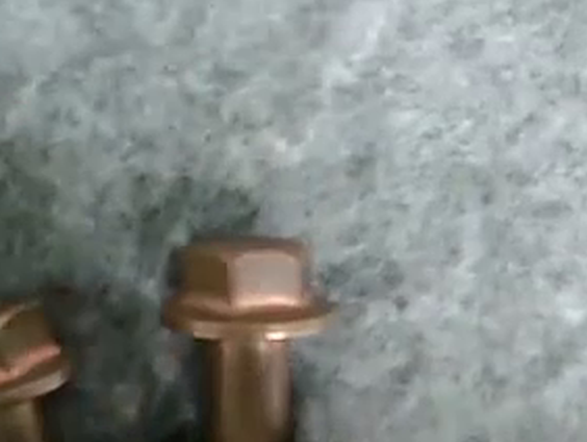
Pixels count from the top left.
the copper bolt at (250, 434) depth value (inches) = 4
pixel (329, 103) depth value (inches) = 5
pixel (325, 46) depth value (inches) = 5
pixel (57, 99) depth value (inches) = 4
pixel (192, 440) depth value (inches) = 4
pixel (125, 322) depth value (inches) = 4
